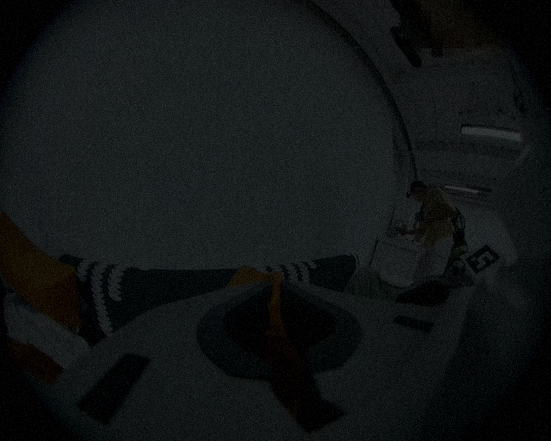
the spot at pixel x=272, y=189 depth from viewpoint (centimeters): 47
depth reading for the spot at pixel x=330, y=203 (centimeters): 64
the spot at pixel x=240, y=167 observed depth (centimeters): 40
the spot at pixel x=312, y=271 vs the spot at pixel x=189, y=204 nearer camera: spot at pixel x=189, y=204
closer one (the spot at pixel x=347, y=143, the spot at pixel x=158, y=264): spot at pixel x=158, y=264
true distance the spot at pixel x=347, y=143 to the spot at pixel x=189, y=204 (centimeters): 86
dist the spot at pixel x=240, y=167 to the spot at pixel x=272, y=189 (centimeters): 14
